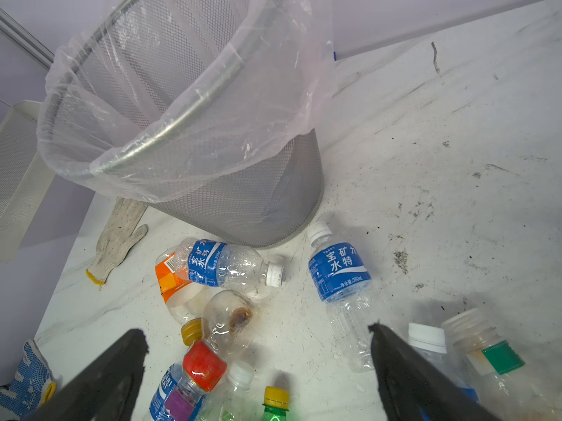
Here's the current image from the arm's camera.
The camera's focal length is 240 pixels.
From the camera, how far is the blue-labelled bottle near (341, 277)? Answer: 28.0 centimetres
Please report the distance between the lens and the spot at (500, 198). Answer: 31.8 centimetres
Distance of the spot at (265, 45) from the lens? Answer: 13.9 centimetres
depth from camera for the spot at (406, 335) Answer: 29.5 centimetres
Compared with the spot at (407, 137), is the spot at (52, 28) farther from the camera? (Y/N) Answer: Y
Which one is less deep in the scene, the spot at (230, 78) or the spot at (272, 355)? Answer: the spot at (230, 78)
